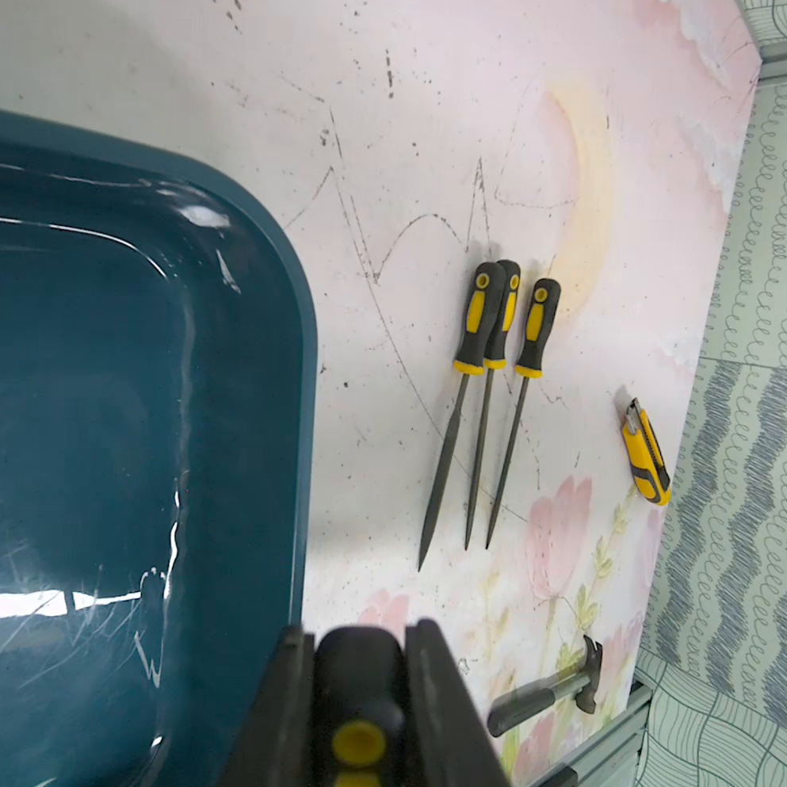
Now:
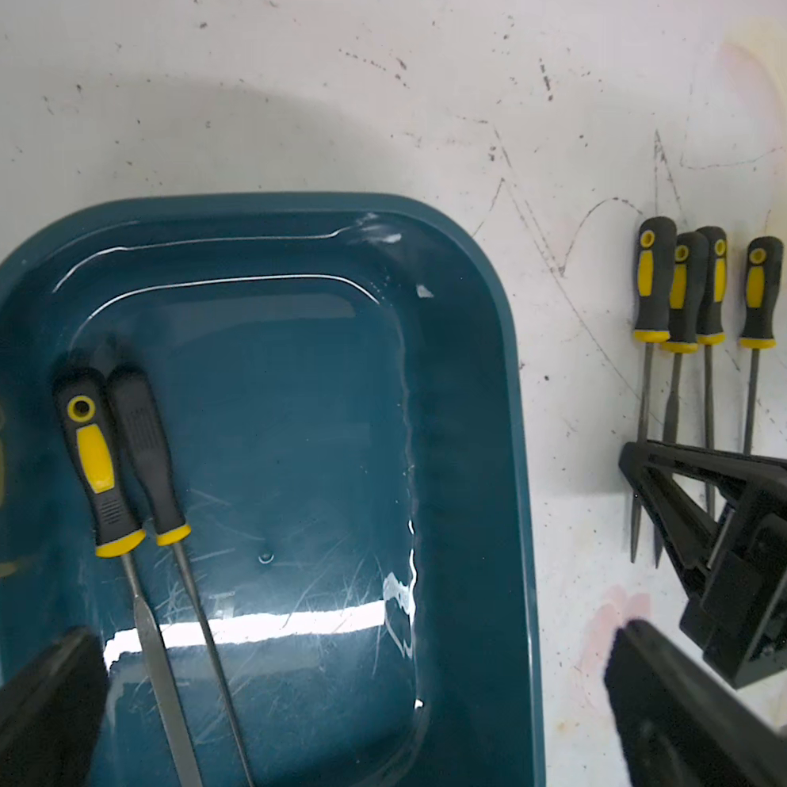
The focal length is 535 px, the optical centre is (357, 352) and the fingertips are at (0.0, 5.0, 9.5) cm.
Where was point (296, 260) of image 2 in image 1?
[62, 207]
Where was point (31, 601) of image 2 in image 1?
out of view
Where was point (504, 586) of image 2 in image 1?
[268, 604]
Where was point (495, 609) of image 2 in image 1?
[255, 638]
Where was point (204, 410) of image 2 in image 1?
out of view
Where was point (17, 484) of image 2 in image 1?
out of view
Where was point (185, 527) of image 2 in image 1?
out of view
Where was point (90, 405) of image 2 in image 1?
out of view
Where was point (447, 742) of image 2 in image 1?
[181, 781]
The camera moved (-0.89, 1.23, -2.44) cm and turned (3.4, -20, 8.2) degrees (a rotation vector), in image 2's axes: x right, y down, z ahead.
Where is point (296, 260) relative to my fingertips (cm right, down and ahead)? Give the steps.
Match in image 1: (62, 207)
Lens distortion: small
Corrected for the turn = (62, 207) rotated by (-3.4, 20, -8.2) degrees = (262, 281)
Parallax in x = 262 - 296 = -34 px
Pixels from centre = 262 - 357 = -95 px
Depth = (focal length * move right - pixels from centre * move ahead) / parallax = (535 * (-0.89) - (-95) * (-2.44)) / (-34) = (-476.15 - 231.8) / (-34) = -707.95 / (-34) = 20.8 cm
Right of the camera: about -2.4 cm
Down from the camera: about -3.4 cm
Offset = (right, down, depth) - fingertips = (-2.4, -3.4, 20.8) - (0.0, 5.0, 9.5) = (-2.4, -8.4, 11.3) cm
Would the fingertips close on that exact spot? no
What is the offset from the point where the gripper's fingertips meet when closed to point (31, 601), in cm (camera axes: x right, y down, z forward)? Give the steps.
Match in image 1: out of view, so can't triangulate
Depth by eye: about 15.9 cm
Right of the camera: about -9.7 cm
Down from the camera: about 6.9 cm
Offset = (right, down, depth) - fingertips = (-9.7, 6.9, 15.9) - (0.0, 5.0, 9.5) = (-9.7, 1.9, 6.4) cm
Would the fingertips close on that exact spot? no
